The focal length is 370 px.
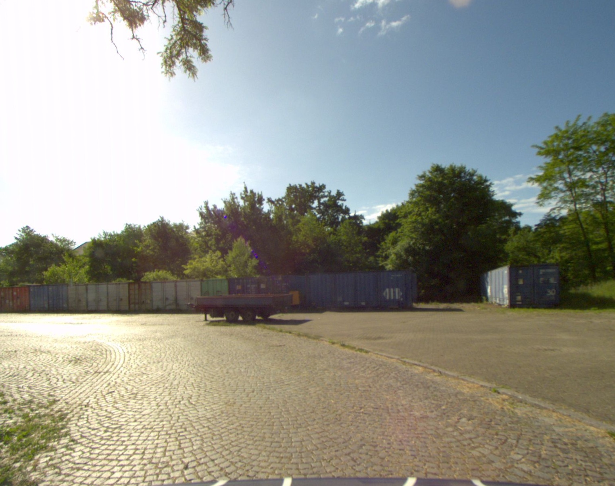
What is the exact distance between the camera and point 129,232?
190 ft

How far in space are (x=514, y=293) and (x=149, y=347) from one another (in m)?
20.3

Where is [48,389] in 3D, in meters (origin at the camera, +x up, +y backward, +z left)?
(-2.68, -6.22, 4.78)

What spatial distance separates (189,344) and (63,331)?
919 centimetres

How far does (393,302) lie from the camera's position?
2419cm

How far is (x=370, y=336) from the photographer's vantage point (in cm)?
1307

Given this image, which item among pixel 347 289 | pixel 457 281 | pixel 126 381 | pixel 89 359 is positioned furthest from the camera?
pixel 457 281

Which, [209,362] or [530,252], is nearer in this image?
[209,362]

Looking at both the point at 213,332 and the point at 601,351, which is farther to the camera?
the point at 213,332

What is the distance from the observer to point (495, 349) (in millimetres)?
9758

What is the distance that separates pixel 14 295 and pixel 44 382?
122 feet

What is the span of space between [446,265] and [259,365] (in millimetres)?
32588

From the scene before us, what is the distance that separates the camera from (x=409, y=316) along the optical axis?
67.2ft

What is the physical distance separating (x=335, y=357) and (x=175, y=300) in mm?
22682

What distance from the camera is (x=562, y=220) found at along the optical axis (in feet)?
109

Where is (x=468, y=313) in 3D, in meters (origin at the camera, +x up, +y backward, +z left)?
(-4.12, -21.15, -9.16)

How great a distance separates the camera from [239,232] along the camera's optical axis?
46722mm

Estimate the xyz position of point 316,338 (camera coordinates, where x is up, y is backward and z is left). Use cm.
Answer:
(-343, -1291, -30)

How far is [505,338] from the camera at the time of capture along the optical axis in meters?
11.9

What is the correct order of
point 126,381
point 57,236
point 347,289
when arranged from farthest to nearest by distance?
1. point 57,236
2. point 347,289
3. point 126,381

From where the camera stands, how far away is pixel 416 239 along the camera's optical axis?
128 feet

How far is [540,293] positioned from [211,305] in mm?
18650
